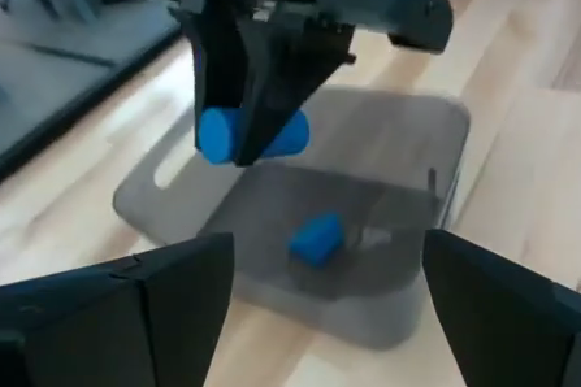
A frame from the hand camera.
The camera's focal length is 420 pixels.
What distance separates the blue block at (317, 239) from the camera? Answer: It's roughly 0.28 m from the lens.
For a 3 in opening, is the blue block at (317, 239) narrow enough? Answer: Yes
